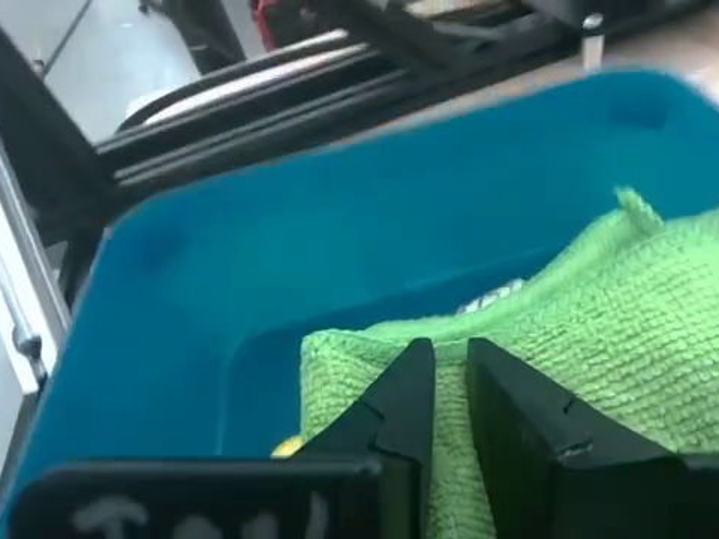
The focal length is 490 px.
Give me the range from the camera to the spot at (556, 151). 15.8 cm
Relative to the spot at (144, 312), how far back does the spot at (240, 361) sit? 3.3 cm
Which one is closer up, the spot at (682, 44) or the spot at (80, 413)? the spot at (80, 413)
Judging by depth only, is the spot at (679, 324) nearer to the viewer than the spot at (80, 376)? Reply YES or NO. YES
